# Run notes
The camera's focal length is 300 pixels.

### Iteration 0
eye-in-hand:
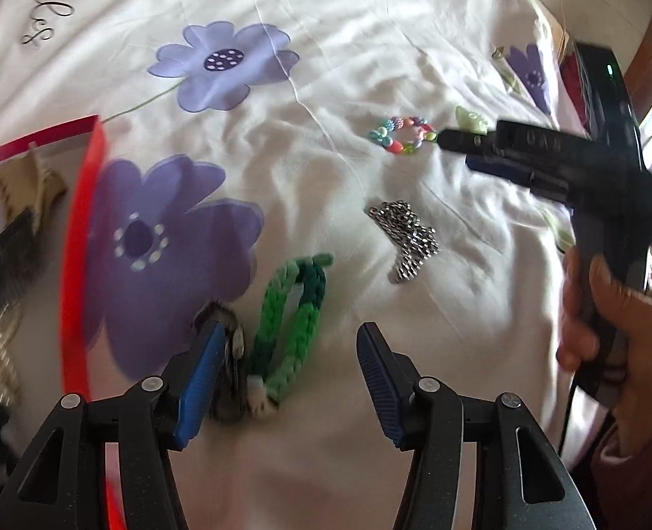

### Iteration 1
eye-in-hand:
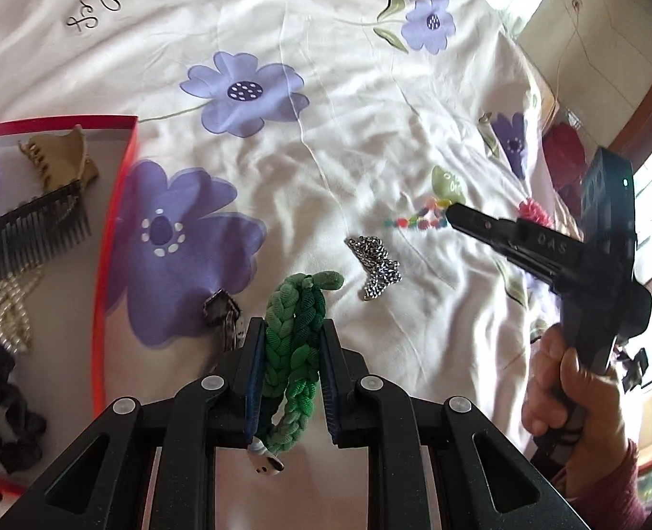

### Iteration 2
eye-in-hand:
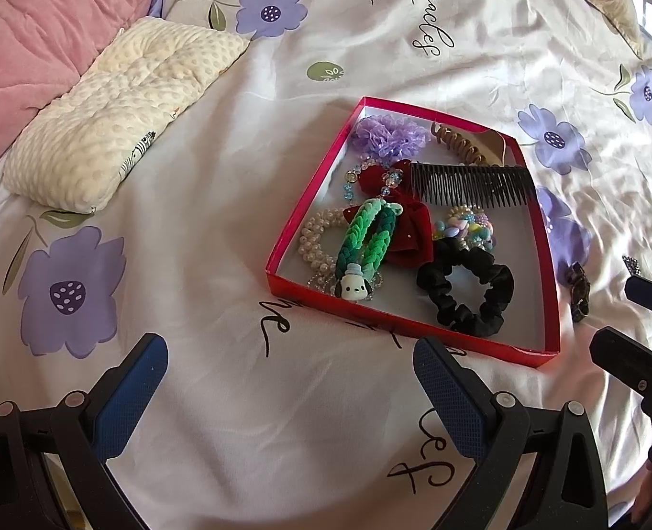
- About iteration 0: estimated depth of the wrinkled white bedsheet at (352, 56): 290 millimeters
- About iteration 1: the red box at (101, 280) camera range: 133 millimeters
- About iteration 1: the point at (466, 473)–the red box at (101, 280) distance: 183 millimeters
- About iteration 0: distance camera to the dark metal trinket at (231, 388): 135 millimeters
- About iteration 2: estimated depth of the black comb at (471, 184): 248 millimeters
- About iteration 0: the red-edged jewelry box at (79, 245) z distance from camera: 125 millimeters
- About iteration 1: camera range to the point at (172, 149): 237 millimeters
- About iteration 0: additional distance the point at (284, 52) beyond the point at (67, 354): 171 millimeters
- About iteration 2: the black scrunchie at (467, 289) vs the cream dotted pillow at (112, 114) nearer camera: The black scrunchie
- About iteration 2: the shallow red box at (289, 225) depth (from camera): 207 millimeters
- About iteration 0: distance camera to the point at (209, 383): 90 millimeters
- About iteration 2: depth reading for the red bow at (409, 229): 211 millimeters
